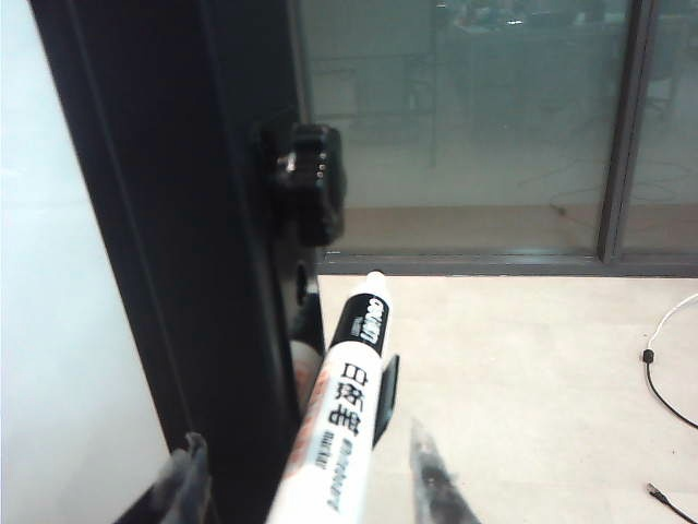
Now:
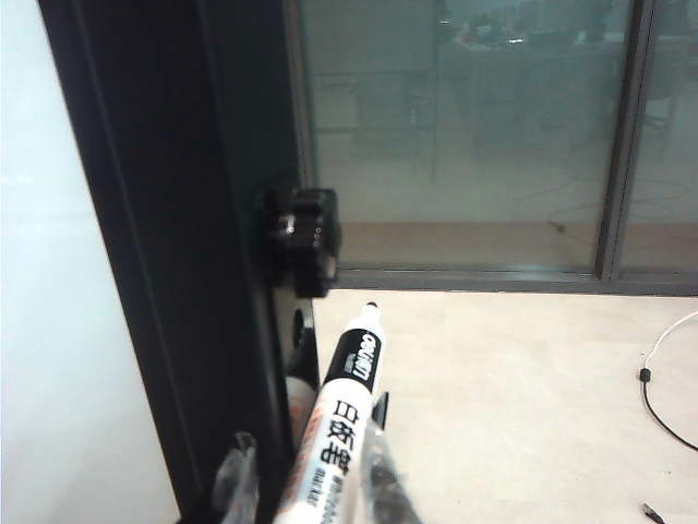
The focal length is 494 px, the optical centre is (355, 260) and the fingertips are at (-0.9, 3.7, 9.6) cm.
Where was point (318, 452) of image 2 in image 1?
[326, 414]
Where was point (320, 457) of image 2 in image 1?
[328, 420]
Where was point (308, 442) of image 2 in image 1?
[315, 405]
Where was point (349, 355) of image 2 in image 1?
[356, 319]
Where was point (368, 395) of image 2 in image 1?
[377, 359]
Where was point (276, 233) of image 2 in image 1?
[275, 175]
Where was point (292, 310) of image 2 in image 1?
[295, 265]
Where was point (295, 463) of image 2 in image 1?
[301, 426]
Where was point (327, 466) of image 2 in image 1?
[336, 428]
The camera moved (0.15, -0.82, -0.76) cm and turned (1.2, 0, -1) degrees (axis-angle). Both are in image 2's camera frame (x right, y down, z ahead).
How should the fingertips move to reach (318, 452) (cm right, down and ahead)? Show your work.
Match in image 1: (326, 414)
Lens distortion: small
Without the rotation = (326, 414) rotated by (-1.2, 0, 1) degrees = (323, 425)
Disparity in y = 425 - 452 = -27 px
Pixels from centre = 425 - 260 = 165 px
Depth = (focal length · move down - pixels from centre · move ahead) / disparity = (494 · (-0.82) - 165 · (-0.76)) / (-27) = (-405.08 - (-125.4)) / (-27) = -279.68 / (-27) = 10.4 cm
Right of the camera = (x - centre x) · depth / focal length = (318 - 355) · 10.4 / 494 = -0.8 cm
Down from the camera = (y - centre y) · depth / focal length = (452 - 260) · 10.4 / 494 = 4.0 cm
Offset = (right, down, depth) - fingertips = (-0.8, 4.0, 10.4) - (-0.9, 3.7, 9.6) = (0.1, 0.3, 0.8) cm
Between the fingers? maybe
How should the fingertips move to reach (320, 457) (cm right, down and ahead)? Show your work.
Match in image 1: (328, 420)
Lens distortion: small
Without the rotation = (328, 420) rotated by (-1.2, 0, 1) degrees = (325, 431)
Disparity in y = 431 - 457 = -26 px
Pixels from centre = 431 - 260 = 171 px
Depth = (focal length · move down - pixels from centre · move ahead) / disparity = (494 · (-0.82) - 171 · (-0.76)) / (-26) = (-405.08 - (-129.96)) / (-26) = -275.12 / (-26) = 10.6 cm
Right of the camera = (x - centre x) · depth / focal length = (320 - 355) · 10.6 / 494 = -0.8 cm
Down from the camera = (y - centre y) · depth / focal length = (457 - 260) · 10.6 / 494 = 4.2 cm
Offset = (right, down, depth) - fingertips = (-0.8, 4.2, 10.6) - (-0.9, 3.7, 9.6) = (0.1, 0.5, 1.0) cm
Between the fingers? maybe
